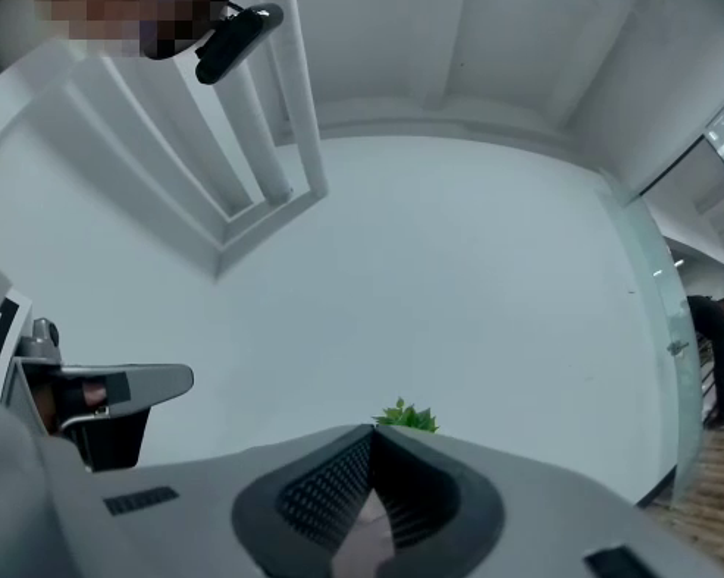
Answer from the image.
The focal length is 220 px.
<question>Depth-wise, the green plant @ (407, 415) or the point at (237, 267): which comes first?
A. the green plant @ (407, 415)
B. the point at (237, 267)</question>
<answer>A</answer>
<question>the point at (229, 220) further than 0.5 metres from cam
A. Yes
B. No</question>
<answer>A</answer>
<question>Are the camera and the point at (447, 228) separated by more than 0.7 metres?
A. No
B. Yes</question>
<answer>B</answer>
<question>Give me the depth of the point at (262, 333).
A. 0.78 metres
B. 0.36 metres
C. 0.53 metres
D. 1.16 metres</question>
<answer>A</answer>
